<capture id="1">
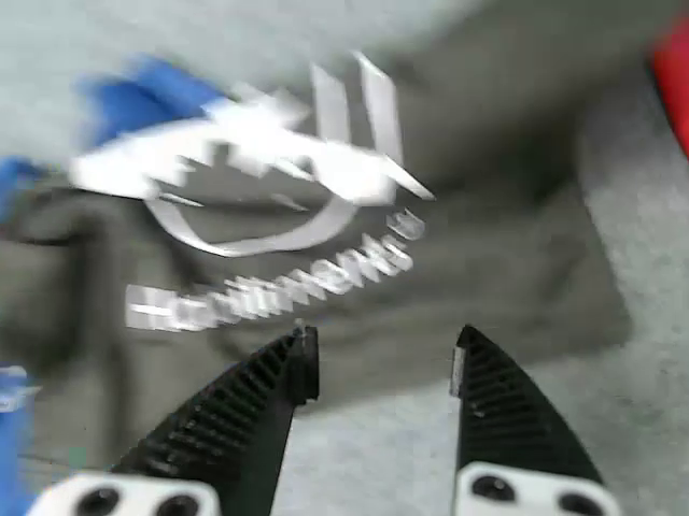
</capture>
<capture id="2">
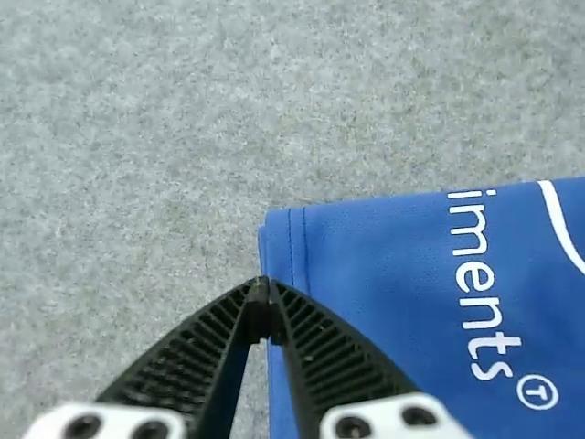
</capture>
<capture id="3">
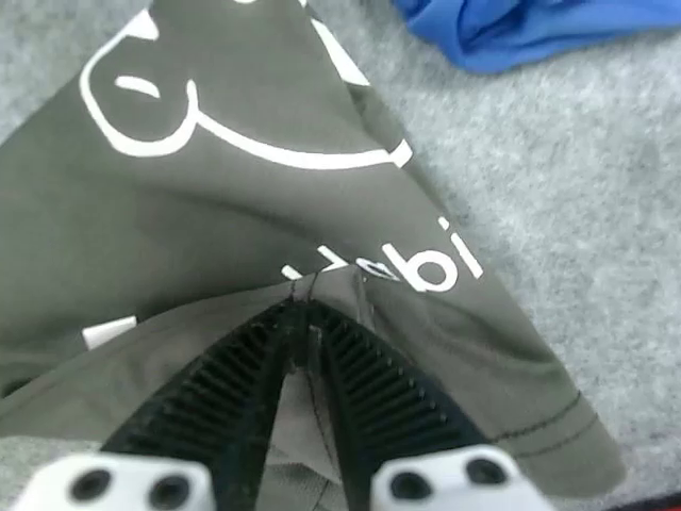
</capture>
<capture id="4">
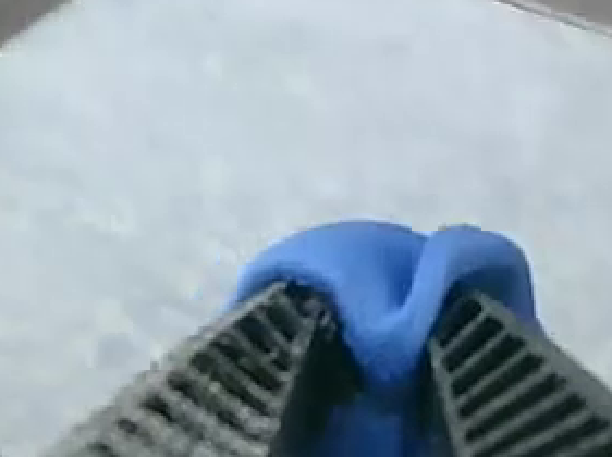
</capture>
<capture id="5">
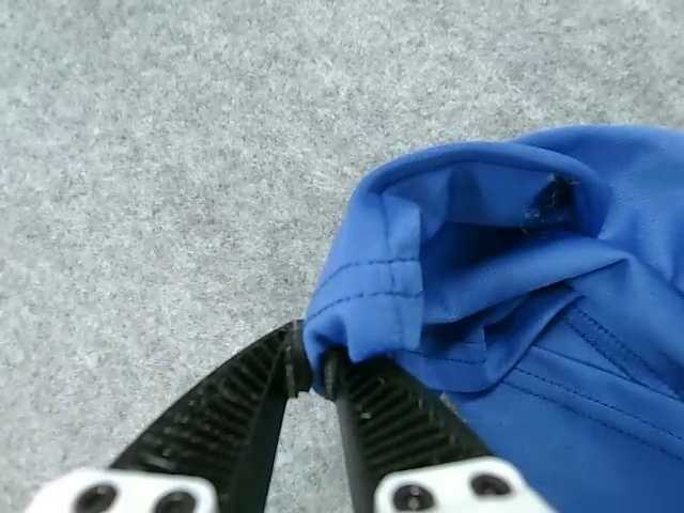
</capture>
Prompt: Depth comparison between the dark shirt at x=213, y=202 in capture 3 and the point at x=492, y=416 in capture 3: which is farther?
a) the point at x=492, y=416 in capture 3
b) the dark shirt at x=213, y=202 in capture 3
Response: a)

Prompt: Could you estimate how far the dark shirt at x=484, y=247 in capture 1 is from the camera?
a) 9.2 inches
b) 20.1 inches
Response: a)

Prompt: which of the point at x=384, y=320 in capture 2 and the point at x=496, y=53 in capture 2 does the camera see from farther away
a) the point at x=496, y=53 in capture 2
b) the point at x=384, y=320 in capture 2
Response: a)

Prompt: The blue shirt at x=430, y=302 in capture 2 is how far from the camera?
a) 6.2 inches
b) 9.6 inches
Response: a)

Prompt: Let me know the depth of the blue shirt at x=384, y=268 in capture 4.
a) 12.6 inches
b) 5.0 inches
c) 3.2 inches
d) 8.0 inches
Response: b)

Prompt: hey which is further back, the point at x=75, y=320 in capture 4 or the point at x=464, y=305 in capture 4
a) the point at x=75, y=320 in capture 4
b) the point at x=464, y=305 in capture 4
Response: a)

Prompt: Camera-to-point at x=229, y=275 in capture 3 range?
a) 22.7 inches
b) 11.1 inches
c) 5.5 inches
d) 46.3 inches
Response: c)

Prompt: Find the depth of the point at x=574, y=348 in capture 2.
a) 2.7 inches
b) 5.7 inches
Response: b)

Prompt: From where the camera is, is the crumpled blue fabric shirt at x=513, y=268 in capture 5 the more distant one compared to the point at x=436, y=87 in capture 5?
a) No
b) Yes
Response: a)

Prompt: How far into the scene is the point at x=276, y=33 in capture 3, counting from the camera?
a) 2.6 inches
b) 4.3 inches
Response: b)

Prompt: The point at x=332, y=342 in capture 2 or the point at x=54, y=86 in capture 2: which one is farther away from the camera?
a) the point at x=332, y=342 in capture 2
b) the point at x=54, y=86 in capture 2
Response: b)

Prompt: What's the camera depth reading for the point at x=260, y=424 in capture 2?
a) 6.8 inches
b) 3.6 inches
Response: a)

